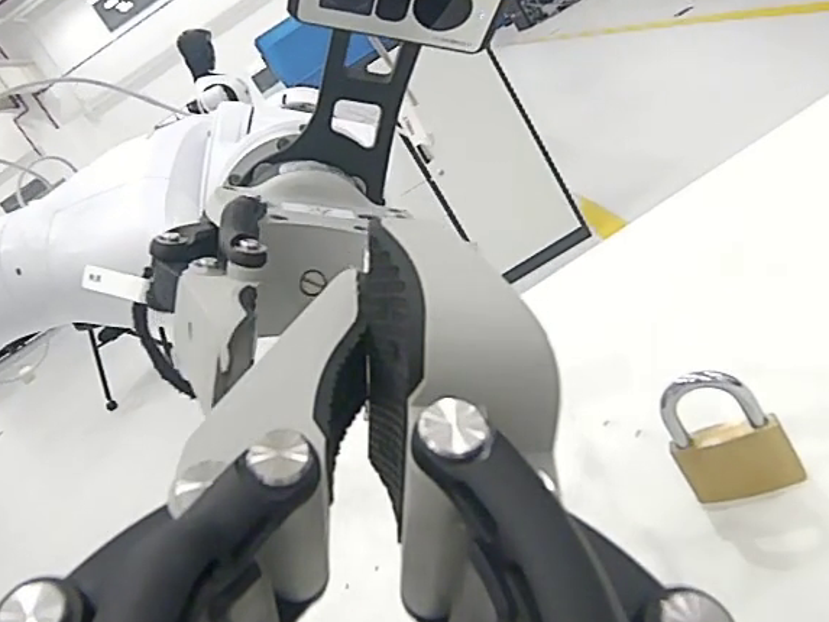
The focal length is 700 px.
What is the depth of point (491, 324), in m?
0.104
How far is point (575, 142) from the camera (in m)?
3.251
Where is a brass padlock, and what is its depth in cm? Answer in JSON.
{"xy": [728, 460], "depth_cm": 28.2}
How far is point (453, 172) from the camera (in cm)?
191.2
